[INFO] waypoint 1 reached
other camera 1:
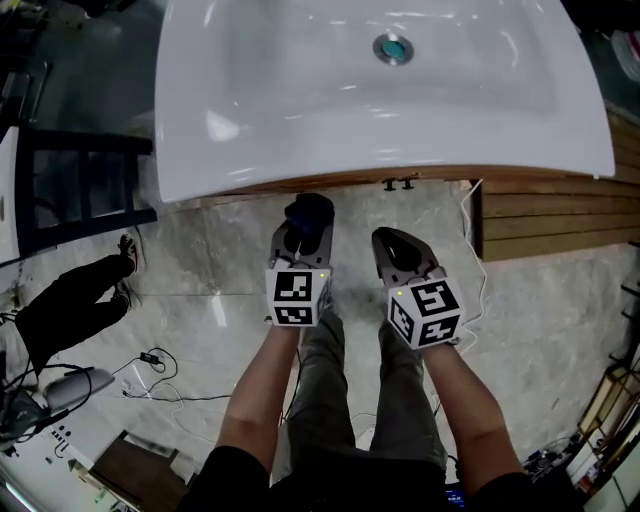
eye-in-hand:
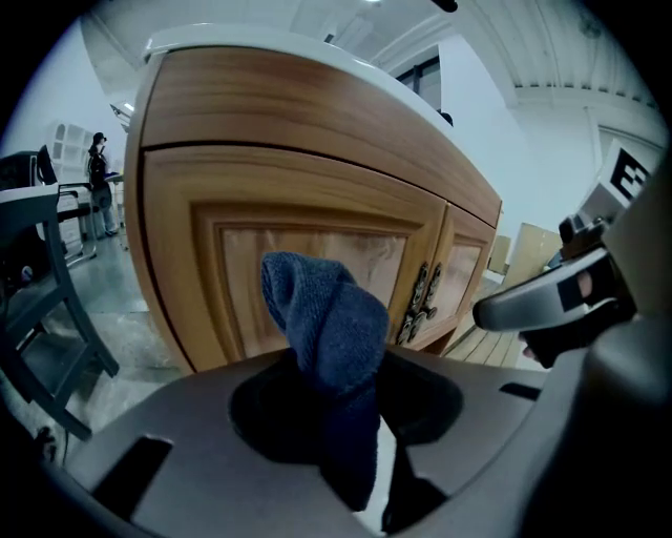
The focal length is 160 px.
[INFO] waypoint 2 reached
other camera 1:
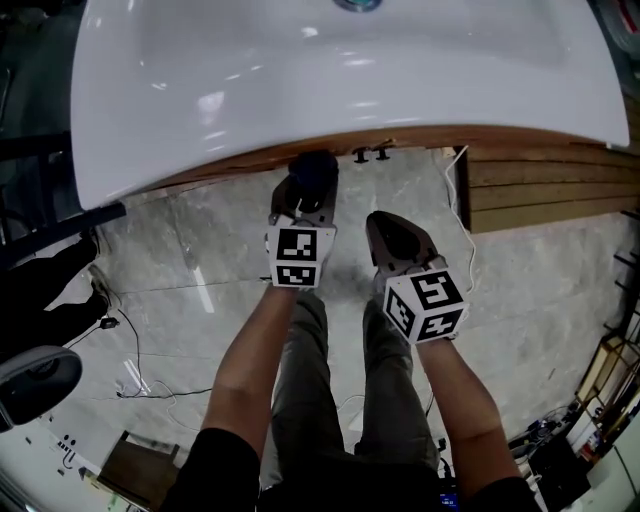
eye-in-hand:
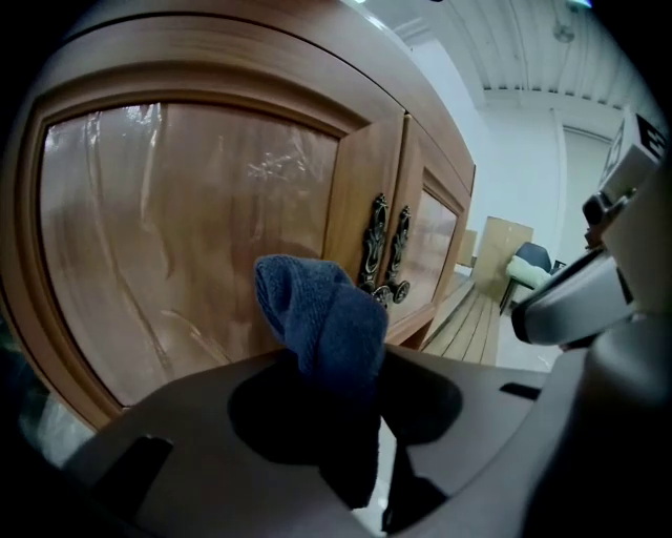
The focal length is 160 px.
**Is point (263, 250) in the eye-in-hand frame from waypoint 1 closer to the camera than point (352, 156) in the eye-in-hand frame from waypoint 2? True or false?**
False.

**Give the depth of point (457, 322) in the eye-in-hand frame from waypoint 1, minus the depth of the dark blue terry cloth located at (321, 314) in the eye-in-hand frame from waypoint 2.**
29.8 cm.

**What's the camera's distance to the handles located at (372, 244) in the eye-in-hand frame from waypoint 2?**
11.0 cm.

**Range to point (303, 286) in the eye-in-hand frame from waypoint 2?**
6.6 cm.

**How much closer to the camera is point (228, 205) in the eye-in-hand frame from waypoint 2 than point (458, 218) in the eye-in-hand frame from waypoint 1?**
12.2 cm.

